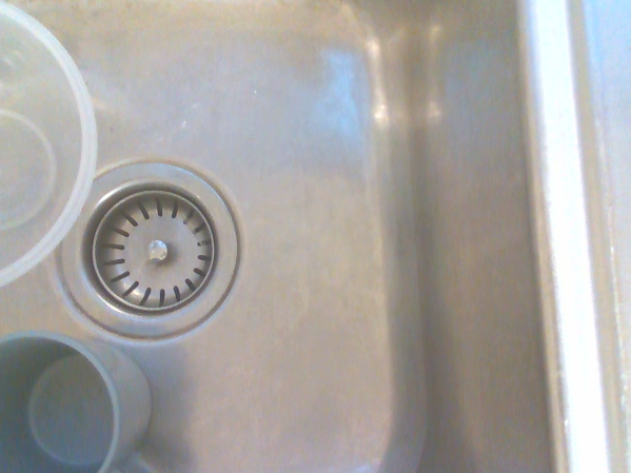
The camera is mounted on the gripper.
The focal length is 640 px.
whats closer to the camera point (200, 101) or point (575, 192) Point (575, 192).
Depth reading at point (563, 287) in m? About 0.206 m.
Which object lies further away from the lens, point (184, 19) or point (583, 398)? Point (184, 19).
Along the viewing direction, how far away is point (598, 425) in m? About 0.203 m.
